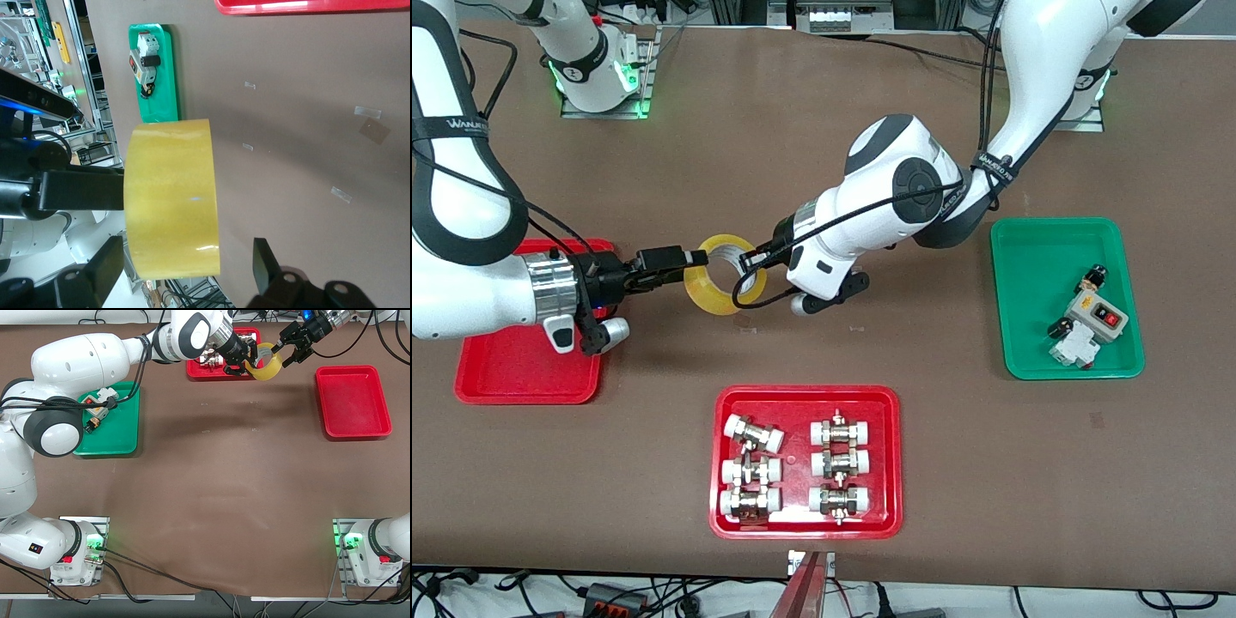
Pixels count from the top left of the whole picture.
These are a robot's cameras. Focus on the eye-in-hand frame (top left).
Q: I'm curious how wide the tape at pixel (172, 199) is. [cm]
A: Approximately 5.7 cm.
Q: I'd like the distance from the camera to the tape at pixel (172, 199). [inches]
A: Roughly 6.0 in.
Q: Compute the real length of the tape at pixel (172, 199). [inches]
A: Approximately 4.3 in.
